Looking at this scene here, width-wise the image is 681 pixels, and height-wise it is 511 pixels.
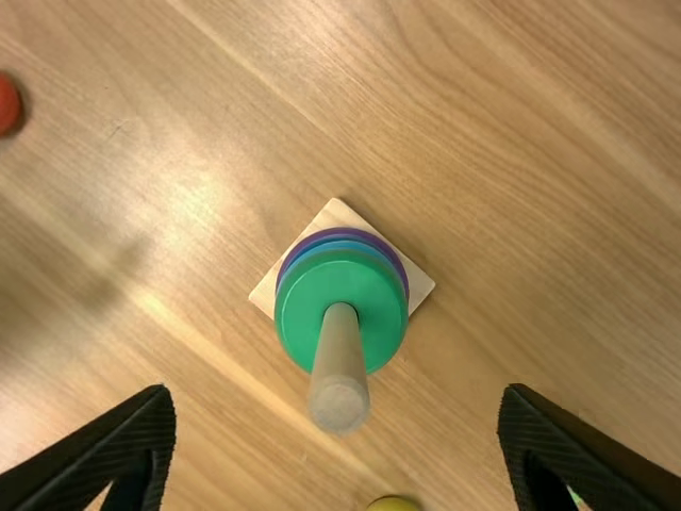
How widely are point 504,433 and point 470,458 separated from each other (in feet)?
0.737

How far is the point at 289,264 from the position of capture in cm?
21.4

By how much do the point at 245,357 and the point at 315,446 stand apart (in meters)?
0.079

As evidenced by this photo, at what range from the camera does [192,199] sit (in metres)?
0.271

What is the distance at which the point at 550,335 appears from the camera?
0.276 metres

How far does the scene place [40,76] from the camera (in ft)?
0.871

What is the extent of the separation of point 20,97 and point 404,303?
0.280 m

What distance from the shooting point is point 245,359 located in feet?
0.919

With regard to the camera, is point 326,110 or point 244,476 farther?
point 244,476

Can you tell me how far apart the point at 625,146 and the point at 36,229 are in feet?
1.286

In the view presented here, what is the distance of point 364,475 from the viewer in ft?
0.939

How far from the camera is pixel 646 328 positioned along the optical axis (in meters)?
0.275

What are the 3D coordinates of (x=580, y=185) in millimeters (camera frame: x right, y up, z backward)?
(161, 47, -268)

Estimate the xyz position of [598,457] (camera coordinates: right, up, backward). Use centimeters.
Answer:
(3.9, -3.0, -6.0)

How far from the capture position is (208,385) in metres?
0.282

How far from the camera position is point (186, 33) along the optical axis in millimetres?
262

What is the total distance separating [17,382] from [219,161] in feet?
0.685

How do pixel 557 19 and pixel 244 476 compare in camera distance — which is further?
pixel 244 476

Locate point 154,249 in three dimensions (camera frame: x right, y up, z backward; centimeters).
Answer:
(-11.9, 0.5, -27.4)
